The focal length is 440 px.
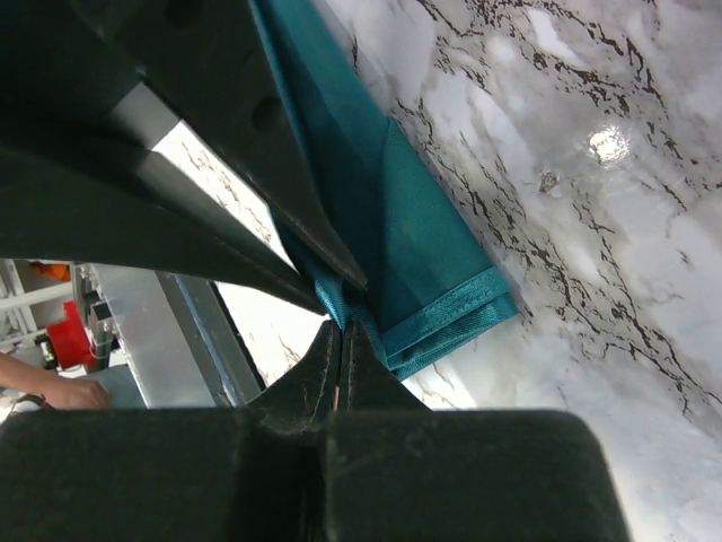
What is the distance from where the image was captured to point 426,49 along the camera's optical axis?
0.145 metres

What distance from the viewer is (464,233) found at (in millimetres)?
152

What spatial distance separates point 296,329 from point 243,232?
165 mm

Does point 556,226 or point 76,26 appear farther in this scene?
point 556,226

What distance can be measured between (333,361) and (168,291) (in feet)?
1.351

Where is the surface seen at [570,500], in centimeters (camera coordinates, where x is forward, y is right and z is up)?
(3.0, 1.4, -1.5)

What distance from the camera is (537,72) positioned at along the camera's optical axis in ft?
0.398

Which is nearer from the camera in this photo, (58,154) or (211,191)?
(58,154)

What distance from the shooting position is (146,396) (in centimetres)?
79.5

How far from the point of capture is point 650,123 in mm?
105

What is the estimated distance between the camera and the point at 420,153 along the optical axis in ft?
0.527

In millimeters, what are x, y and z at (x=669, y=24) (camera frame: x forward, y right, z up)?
(97, 68, 55)

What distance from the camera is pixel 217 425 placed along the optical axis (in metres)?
0.033

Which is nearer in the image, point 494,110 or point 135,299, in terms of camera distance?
point 494,110

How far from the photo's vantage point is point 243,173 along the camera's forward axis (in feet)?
0.321

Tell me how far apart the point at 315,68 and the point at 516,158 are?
0.288 feet

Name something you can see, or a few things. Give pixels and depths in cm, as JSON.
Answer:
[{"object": "napkin", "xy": [417, 226], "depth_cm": 15.8}]
